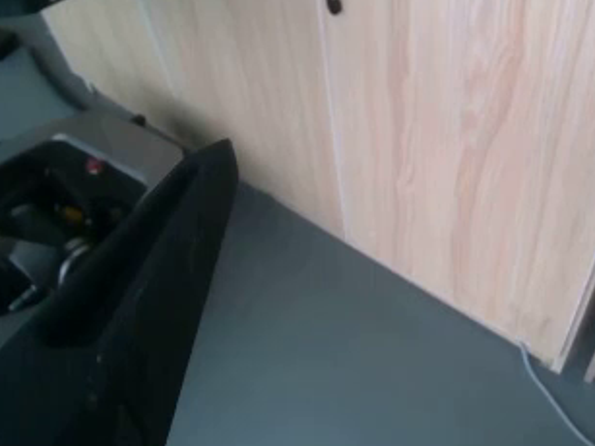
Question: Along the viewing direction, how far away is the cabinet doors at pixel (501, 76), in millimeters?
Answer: 674 millimeters

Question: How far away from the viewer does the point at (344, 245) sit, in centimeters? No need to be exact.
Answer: 126 centimeters

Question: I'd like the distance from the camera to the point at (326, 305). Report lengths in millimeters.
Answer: 1187 millimeters

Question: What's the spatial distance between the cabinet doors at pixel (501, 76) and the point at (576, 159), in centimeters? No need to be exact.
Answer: 13 centimeters

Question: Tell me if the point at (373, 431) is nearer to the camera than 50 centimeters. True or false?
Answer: False

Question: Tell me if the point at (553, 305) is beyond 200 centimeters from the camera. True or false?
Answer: False

